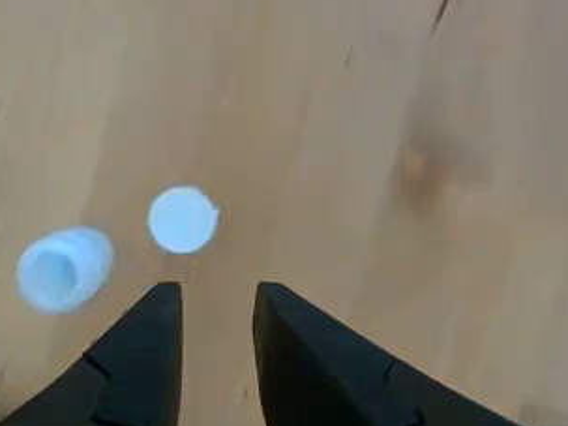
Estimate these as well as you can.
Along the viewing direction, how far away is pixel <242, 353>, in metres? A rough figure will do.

Estimated at 0.31 m.

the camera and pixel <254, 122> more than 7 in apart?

Yes

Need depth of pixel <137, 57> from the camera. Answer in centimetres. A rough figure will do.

30 cm from the camera.

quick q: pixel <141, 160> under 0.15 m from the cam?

No

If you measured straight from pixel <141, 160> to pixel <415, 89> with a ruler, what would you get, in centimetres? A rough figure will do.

Estimated: 14 cm.

